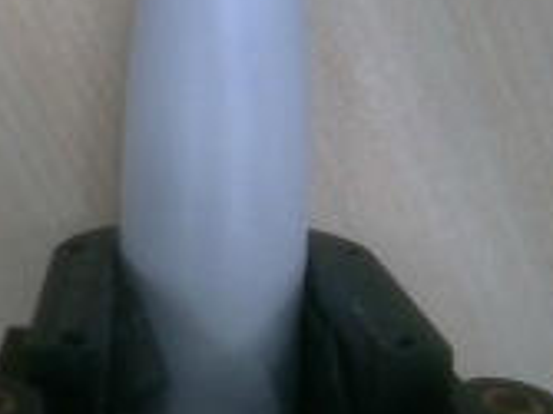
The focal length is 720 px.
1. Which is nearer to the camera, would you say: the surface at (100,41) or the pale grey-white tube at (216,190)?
The pale grey-white tube at (216,190).
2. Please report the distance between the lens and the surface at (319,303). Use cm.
About 8.6 cm.
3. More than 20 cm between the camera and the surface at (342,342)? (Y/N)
N.
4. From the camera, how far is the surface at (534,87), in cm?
About 12.0 cm.
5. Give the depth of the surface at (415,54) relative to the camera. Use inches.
About 4.5 in.
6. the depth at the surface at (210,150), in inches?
About 3.2 in.
